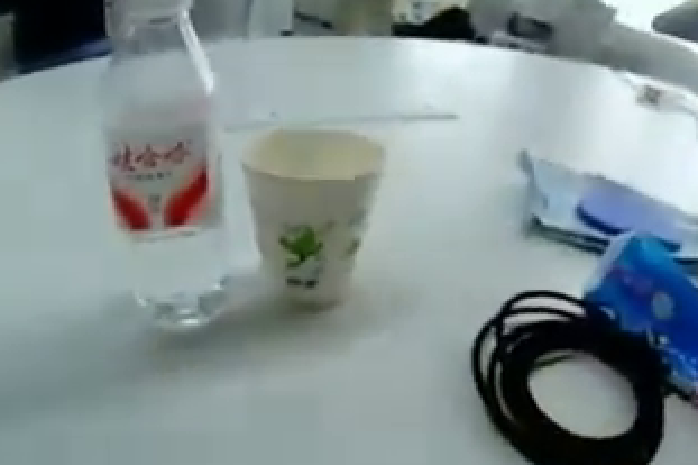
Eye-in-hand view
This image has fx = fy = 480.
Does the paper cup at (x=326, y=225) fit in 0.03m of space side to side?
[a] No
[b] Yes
a

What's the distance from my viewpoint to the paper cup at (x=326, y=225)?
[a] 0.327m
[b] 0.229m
b

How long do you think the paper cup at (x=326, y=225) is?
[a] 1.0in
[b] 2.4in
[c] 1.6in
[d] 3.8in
d

